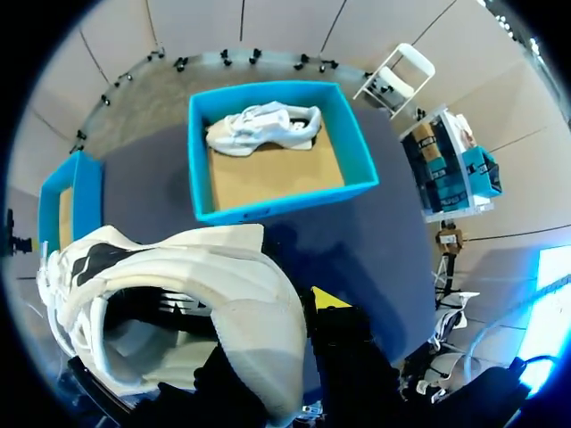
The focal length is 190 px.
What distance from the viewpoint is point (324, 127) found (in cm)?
52.4

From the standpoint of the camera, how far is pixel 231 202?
17.14 inches

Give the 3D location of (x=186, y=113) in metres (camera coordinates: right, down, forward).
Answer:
(-0.937, -0.886, 1.183)

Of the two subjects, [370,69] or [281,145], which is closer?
[281,145]

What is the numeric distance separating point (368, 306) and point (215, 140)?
61.2 centimetres

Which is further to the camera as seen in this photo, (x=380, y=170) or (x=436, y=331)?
(x=436, y=331)

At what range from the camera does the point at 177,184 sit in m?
0.41

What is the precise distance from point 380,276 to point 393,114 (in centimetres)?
175.3

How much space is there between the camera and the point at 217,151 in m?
0.44

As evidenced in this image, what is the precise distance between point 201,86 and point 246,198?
5.337ft

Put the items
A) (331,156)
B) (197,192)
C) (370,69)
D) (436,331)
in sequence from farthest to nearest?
1. (370,69)
2. (436,331)
3. (331,156)
4. (197,192)

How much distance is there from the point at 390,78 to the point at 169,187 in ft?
6.24

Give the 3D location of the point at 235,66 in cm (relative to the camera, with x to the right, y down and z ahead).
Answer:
(-63.6, -154.9, 135.0)

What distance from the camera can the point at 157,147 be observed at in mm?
408

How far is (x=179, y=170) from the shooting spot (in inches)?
16.52

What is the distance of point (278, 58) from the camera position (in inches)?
58.00

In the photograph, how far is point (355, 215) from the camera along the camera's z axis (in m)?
0.51

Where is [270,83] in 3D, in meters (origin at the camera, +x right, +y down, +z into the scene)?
(-0.065, -0.323, 0.358)

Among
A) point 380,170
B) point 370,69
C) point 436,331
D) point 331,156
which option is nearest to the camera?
point 331,156

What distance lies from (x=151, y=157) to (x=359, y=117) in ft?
2.28

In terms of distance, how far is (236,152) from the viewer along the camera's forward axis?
0.43 metres

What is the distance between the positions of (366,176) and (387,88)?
2164mm

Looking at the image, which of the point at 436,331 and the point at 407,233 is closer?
the point at 407,233
